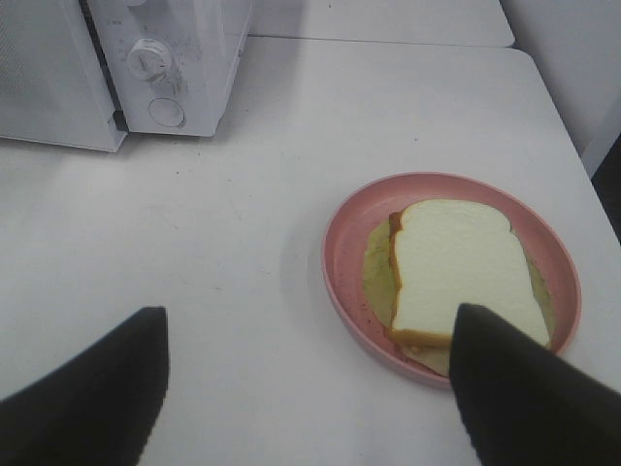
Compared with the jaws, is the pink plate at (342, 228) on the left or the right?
right
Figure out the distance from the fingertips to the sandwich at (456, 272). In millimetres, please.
276 mm away.
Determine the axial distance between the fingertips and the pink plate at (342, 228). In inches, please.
Roughly 12.0 in.
